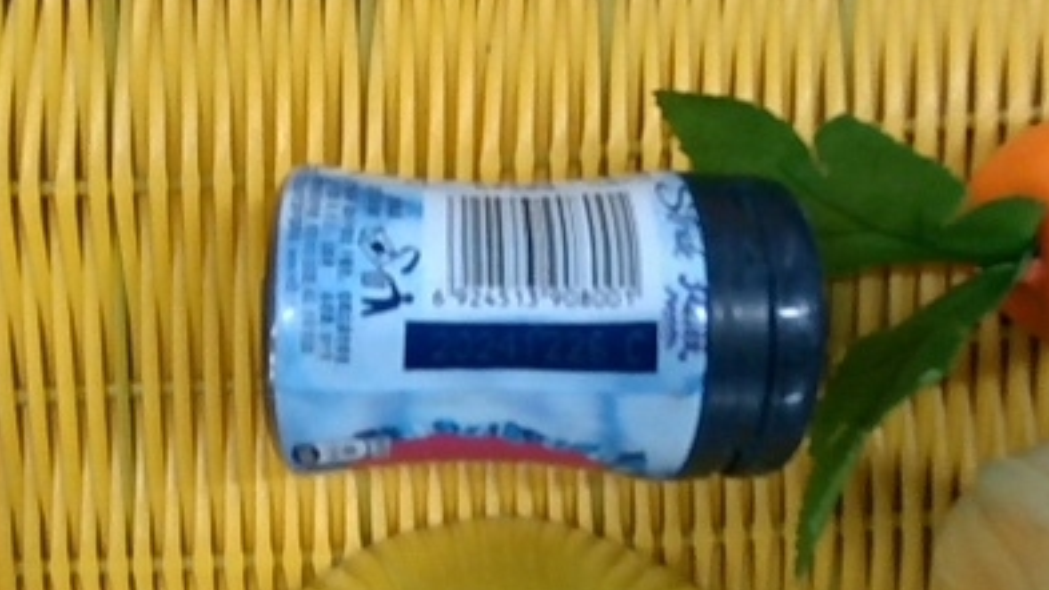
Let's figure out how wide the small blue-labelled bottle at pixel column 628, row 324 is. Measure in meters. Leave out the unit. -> 0.040
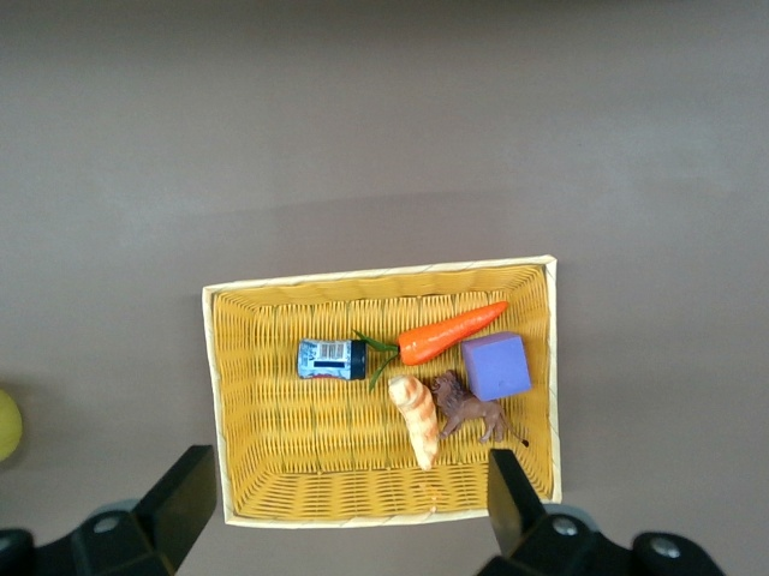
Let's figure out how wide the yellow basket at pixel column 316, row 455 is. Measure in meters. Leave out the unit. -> 0.376
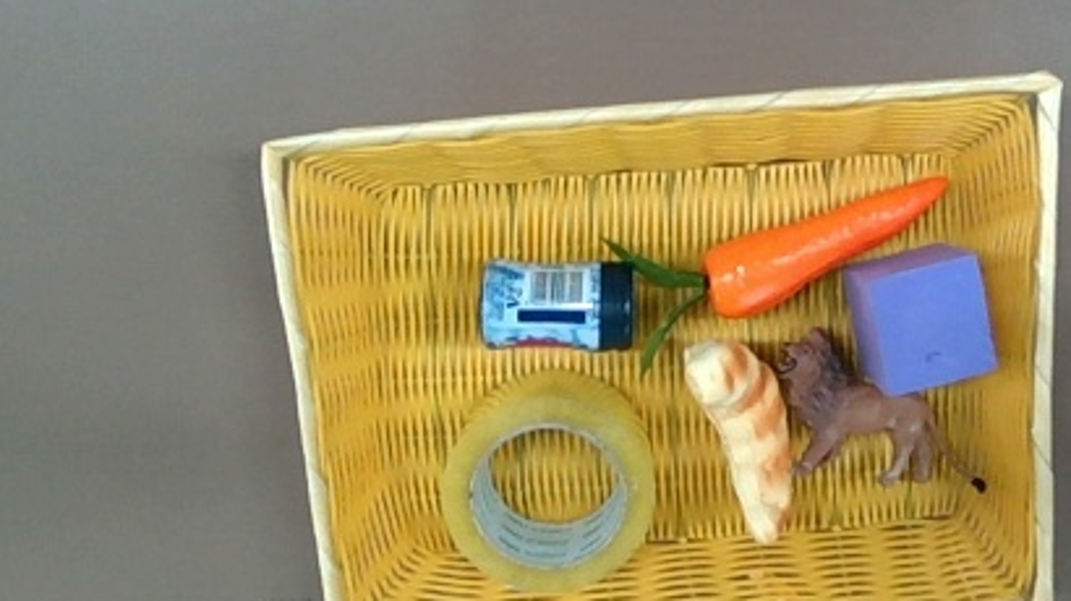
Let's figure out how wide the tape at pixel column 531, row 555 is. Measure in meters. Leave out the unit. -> 0.118
